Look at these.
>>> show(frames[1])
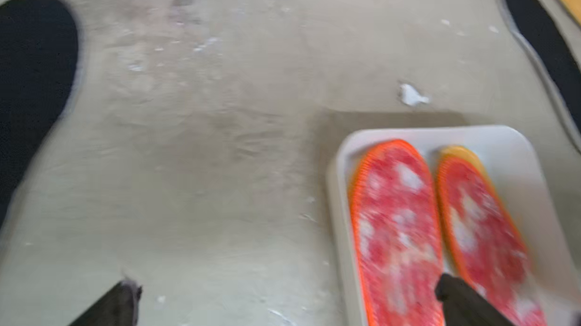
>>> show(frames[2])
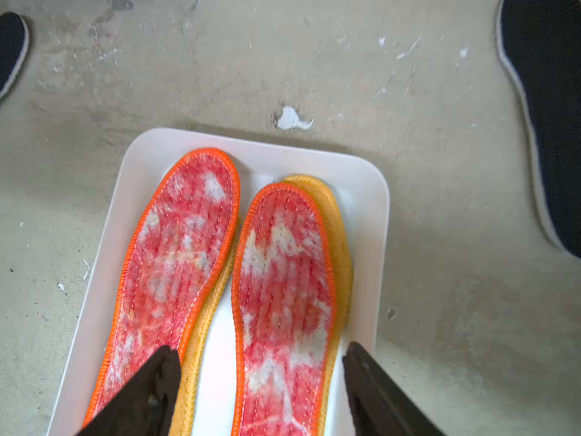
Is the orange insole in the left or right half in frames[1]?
Right
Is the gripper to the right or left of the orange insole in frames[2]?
Right
